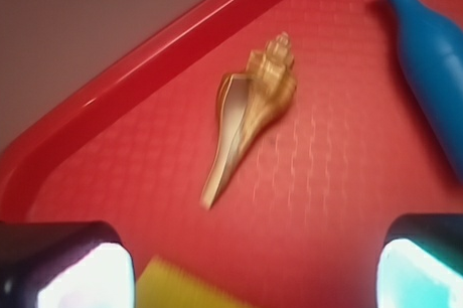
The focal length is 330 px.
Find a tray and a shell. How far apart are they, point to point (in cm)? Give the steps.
Tray: pixel (363, 192), depth ≈ 15.9 cm
Shell: pixel (254, 106), depth ≈ 15.0 cm
Difference across the image ≈ 6.7 cm
Depth difference = 15.9 - 15.0 = 0.9 cm
Distance = sqrt(difference across the image^2 + depth difference^2) = sqrt(6.7^2 + 0.9^2) = 6.8 cm
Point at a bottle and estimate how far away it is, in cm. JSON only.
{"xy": [459, 91], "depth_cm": 13.8}
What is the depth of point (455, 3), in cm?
18.3
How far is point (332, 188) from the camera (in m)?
0.160
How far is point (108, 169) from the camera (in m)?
0.167
